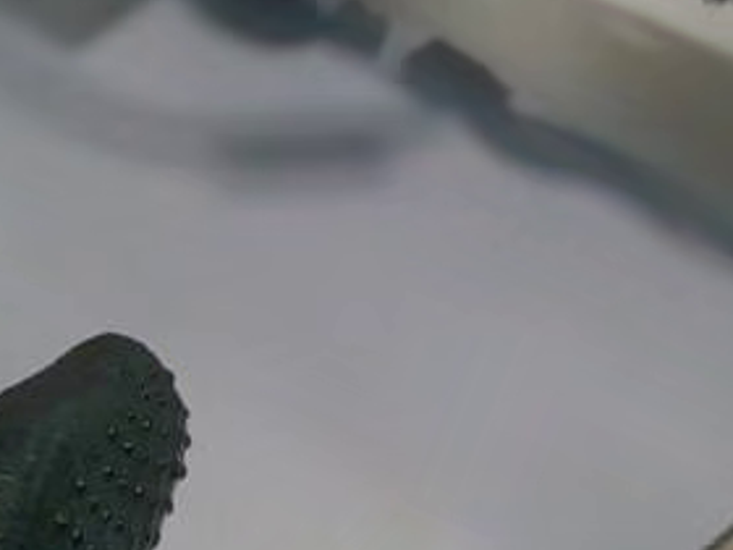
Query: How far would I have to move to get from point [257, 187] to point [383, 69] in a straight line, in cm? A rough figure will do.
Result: ~4 centimetres
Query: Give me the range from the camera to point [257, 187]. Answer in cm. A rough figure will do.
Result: About 19 centimetres.
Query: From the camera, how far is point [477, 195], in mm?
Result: That's 198 millimetres.
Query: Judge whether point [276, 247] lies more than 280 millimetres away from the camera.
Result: No.
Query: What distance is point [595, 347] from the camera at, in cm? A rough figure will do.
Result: Somewhere near 18 centimetres.
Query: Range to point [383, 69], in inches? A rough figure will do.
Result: 8 inches or so.
